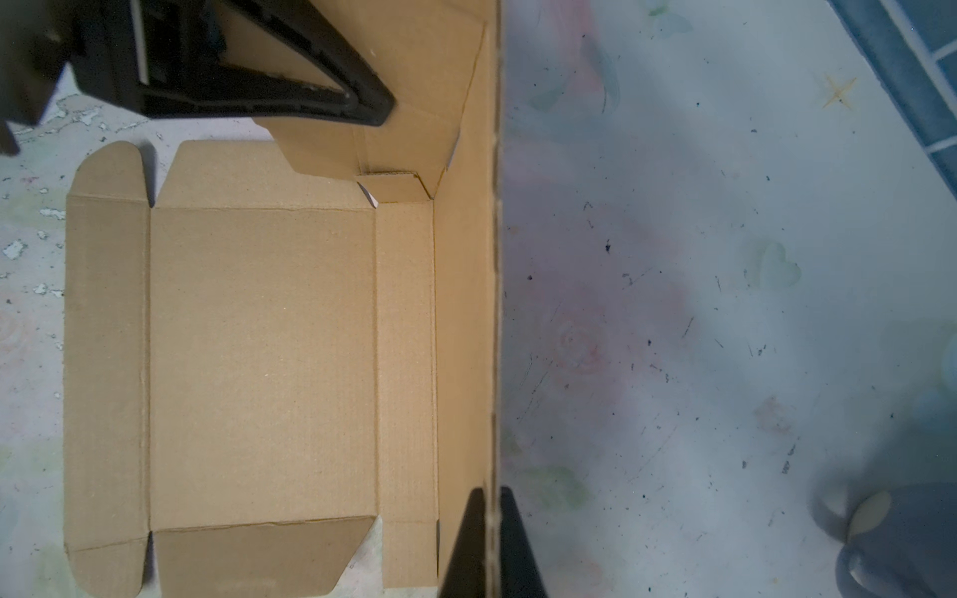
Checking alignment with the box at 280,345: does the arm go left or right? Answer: left
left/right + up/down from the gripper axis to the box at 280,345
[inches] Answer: left by 5.1 inches, then down by 1.1 inches
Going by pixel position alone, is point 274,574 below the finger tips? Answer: yes
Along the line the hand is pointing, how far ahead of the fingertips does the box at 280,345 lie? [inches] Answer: around 4.9 inches
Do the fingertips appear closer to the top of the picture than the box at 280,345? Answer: no
